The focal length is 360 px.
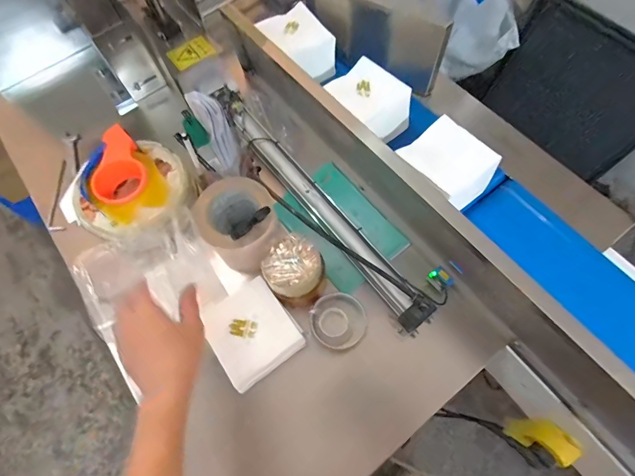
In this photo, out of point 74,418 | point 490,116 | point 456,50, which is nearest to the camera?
point 490,116

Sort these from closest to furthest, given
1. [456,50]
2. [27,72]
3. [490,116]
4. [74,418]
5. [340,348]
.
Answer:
[340,348]
[490,116]
[27,72]
[74,418]
[456,50]

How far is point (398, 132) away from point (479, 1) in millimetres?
854

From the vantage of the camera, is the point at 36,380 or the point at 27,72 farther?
the point at 36,380

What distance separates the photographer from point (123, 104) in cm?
75.9

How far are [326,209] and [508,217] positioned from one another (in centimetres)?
33.1

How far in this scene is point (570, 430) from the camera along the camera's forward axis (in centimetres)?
52.0

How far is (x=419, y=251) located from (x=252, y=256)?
0.887 ft

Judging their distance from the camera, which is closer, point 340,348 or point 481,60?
point 340,348

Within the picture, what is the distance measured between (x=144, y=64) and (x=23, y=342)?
1.22 metres

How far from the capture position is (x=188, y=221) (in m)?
0.52

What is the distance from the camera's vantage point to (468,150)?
58.5cm

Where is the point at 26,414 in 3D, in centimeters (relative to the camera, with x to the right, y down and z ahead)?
(-96.4, 58.3, 117.6)

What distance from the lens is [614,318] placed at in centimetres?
57.2

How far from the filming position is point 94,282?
520 mm

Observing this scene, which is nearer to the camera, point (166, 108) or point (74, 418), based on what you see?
point (166, 108)

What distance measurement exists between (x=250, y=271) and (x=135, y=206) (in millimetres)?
204

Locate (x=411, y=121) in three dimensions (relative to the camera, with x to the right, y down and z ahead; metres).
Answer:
(0.182, -0.225, 0.690)

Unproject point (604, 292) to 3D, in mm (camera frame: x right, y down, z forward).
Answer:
(468, 89, 579)

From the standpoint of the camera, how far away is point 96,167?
0.55 meters

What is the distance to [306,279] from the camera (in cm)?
47.9

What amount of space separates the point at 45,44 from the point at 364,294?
91.1 centimetres

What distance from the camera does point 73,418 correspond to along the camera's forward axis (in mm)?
1215
